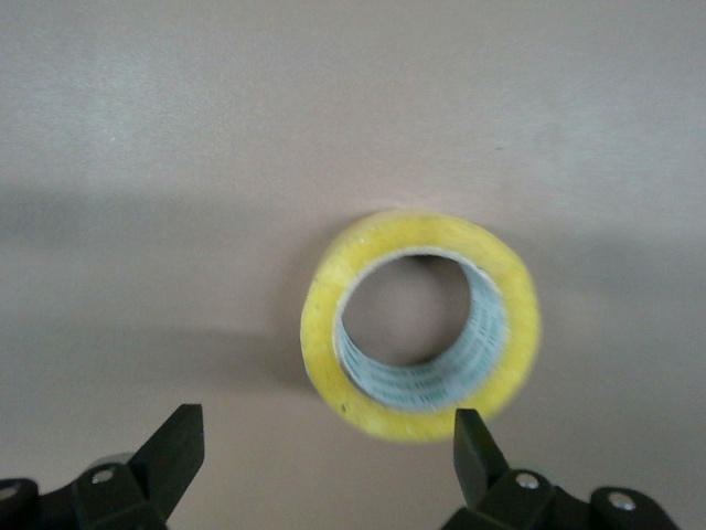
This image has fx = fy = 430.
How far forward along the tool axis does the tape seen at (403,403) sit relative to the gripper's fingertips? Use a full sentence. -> Along the gripper's pointing direction, the tape seen at (403,403) lies ahead of the fingertips by 4.4 cm.
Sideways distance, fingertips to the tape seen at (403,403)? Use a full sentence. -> The left/right displacement of the tape seen at (403,403) relative to the tool tip is 3.3 cm right.
